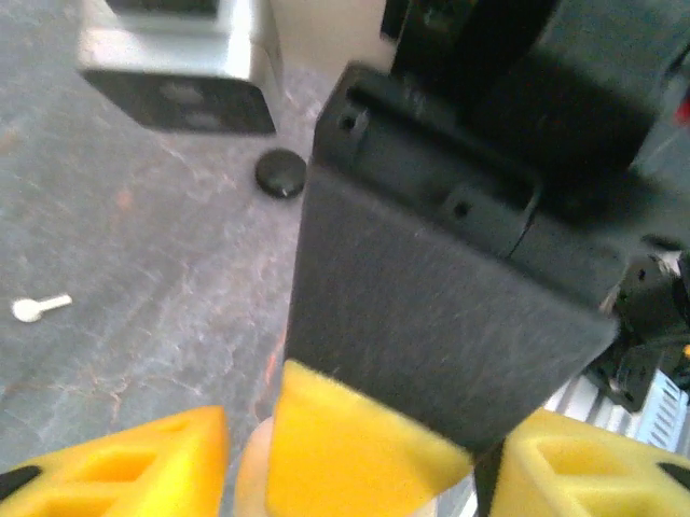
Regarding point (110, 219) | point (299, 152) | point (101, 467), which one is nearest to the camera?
point (101, 467)

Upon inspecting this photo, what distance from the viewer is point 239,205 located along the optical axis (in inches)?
14.64

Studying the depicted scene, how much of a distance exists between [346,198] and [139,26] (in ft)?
0.200

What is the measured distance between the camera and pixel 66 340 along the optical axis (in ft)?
0.955

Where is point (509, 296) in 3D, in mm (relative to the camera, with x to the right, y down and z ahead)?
(27, 6, 68)

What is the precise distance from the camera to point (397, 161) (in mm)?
79

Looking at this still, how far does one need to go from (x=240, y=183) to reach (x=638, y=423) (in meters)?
0.442

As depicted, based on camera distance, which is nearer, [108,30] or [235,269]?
[108,30]

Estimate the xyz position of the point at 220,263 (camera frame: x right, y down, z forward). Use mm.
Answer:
(-97, 3, 346)

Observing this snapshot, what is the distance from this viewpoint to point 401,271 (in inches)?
2.68

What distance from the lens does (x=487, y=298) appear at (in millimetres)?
68

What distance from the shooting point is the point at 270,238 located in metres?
0.368

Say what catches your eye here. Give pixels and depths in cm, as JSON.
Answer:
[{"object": "blurred pale box", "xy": [173, 65], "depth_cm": 8.8}, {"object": "case", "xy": [254, 474], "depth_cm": 9.0}]

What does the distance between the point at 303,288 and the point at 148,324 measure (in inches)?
11.03

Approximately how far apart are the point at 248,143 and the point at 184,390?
0.743 feet

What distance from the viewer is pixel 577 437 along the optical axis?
6.8 centimetres

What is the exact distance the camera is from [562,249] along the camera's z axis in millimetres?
76

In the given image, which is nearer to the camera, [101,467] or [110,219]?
[101,467]
